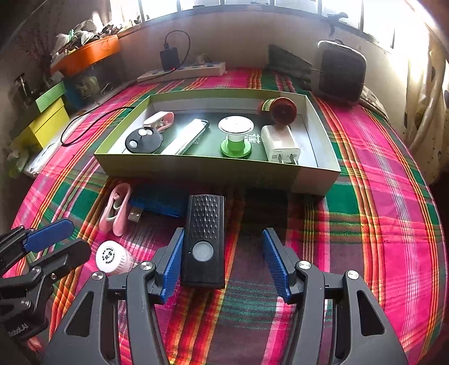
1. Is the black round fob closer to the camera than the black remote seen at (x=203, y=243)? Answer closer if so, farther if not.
farther
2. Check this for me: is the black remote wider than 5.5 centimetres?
nope
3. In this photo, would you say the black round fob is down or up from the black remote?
up
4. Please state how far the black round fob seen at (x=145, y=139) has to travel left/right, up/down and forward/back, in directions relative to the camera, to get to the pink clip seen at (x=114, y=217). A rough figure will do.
left by 1 centimetre, down by 8 centimetres and back by 5 centimetres
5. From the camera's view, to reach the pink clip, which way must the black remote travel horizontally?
left
